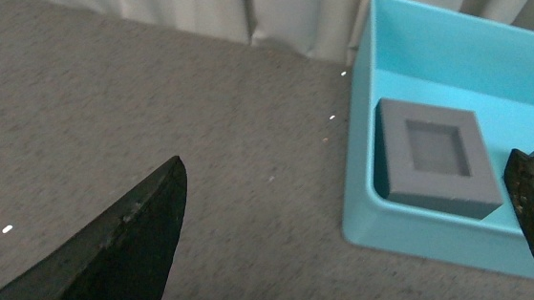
the blue box near (415, 53) left/right from fingers: right: 4.8 in
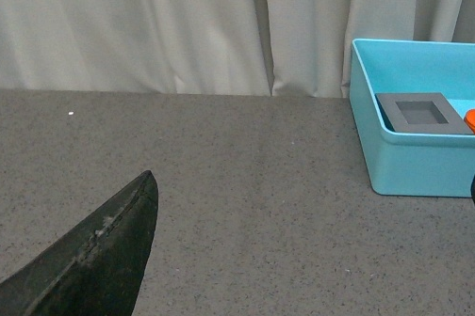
the blue box near (389, 151) left/right from fingers: right: 4.6 in
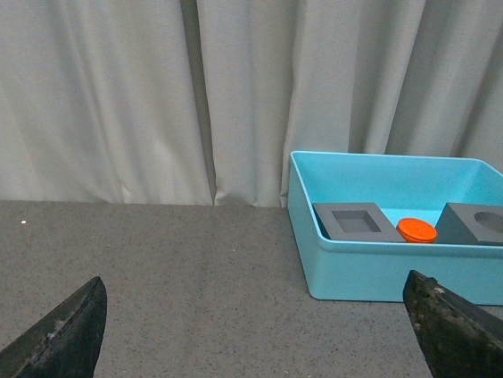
the blue box near (472, 274) left/right from fingers: right: 11.5 in
